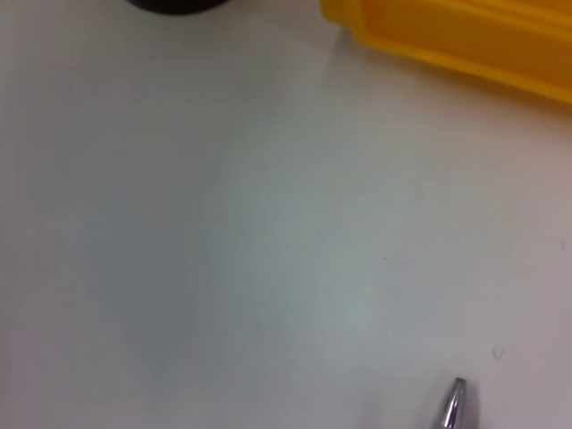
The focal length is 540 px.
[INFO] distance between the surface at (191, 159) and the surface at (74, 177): 2.0 inches.
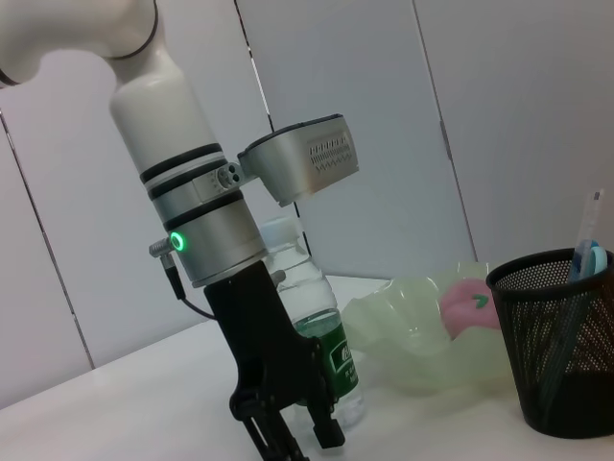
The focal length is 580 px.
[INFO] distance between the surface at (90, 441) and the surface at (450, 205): 19.0 inches.
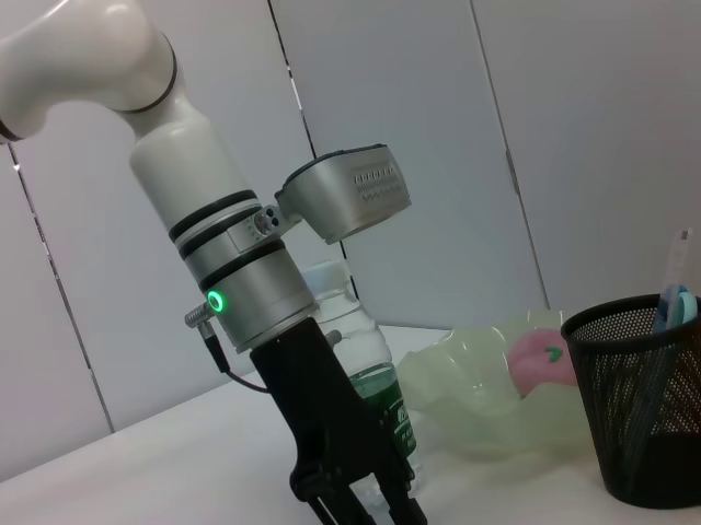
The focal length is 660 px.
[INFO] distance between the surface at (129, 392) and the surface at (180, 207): 23.4 inches.
